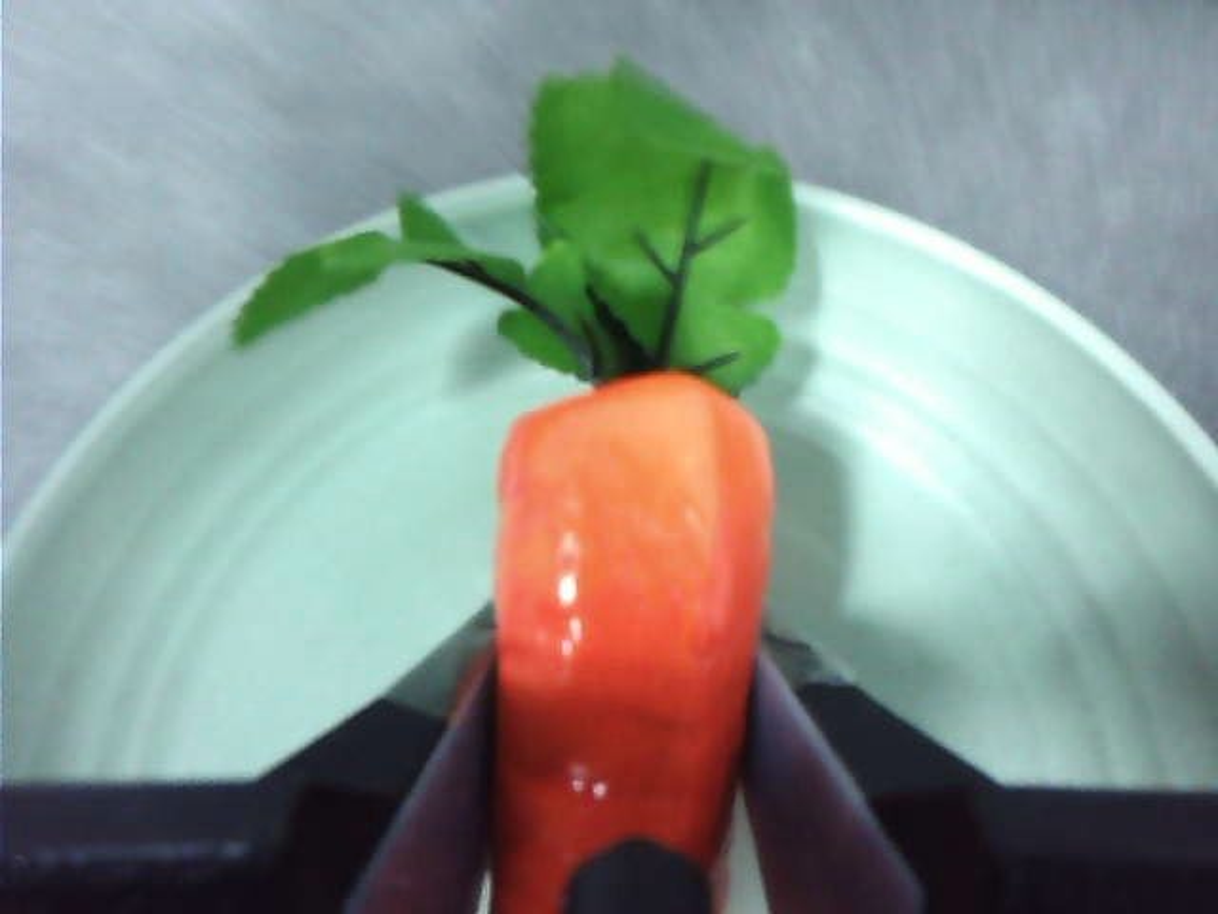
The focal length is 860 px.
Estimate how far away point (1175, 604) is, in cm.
12.8
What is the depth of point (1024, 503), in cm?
13.6
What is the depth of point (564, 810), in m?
0.097
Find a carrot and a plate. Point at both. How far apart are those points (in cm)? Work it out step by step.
Carrot: at (636, 484), depth ≈ 10.2 cm
Plate: at (263, 532), depth ≈ 16.3 cm
Gap in the image plane ≈ 7.1 cm
Depth gap = 16.3 - 10.2 = 6.1 cm
Distance = sqrt(gap in the image plane^2 + depth gap^2) = sqrt(7.1^2 + 6.1^2) = 9.4 cm
